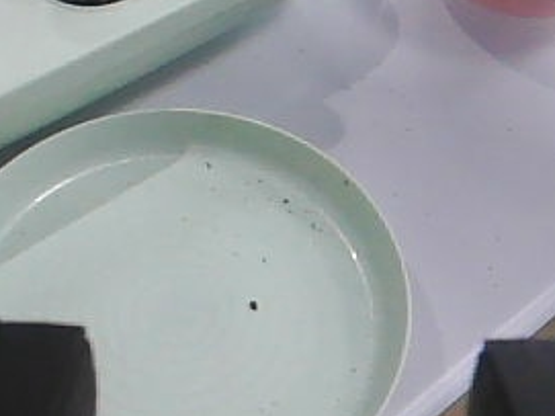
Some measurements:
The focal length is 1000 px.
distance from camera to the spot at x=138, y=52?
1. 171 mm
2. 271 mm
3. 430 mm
3
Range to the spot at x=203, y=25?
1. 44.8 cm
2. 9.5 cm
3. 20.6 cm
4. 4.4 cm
1
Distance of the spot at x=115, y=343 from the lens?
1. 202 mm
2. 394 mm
2
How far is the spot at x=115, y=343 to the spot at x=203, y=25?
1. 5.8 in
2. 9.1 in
1
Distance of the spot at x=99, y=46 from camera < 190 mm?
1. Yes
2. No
2
